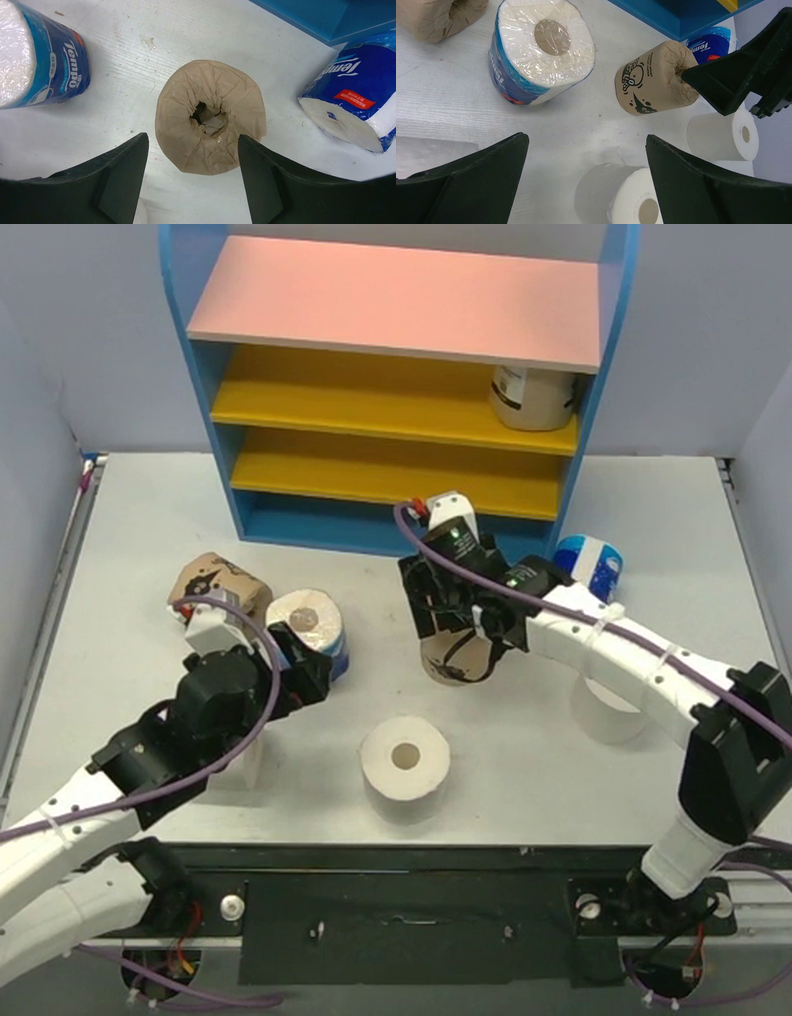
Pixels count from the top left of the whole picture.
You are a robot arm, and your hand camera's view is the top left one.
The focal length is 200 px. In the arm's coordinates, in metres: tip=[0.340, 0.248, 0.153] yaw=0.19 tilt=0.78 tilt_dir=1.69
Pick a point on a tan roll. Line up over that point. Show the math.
Tan roll: pixel (210, 116)
Where the gripper would land: (189, 128)
Offset right in the picture ≈ 0.022 m
Offset up in the picture ≈ 0.008 m
Picture right, in the arm's axes = (cos(yaw), sin(yaw)) = (cos(0.19), sin(0.19)) = (0.982, 0.189)
Picture up, in the arm's axes = (-sin(yaw), cos(yaw)) = (-0.189, 0.982)
Move = offset right × picture right + offset up × picture up = 0.022 × (0.982, 0.189) + 0.008 × (-0.189, 0.982) = (0.020, 0.012) m
Goal = tip + move = (0.340, 0.248) + (0.020, 0.012) = (0.360, 0.260) m
Distance to move = √(0.020² + 0.012²) = 0.023 m
Lined up before the move (within 0.02 m)? 0.023 ≥ 0.02, so no
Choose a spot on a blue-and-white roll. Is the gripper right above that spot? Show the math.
Blue-and-white roll: pixel (42, 55)
Where the gripper would land: (189, 128)
Offset right in the picture ≈ -0.132 m
Offset up in the picture ≈ 0.065 m
Picture right, in the arm's axes = (cos(yaw), sin(yaw)) = (cos(0.19), sin(0.19)) = (0.982, 0.189)
Picture up, in the arm's axes = (-sin(yaw), cos(yaw)) = (-0.189, 0.982)
Move = offset right × picture right + offset up × picture up = -0.132 × (0.982, 0.189) + 0.065 × (-0.189, 0.982) = (-0.142, 0.039) m
Goal = tip + move = (0.340, 0.248) + (-0.142, 0.039) = (0.198, 0.287) m
Distance to move = √((-0.142)² + 0.039²) = 0.147 m
Lined up (within 0.02 m)? 0.147 ≥ 0.02, so no
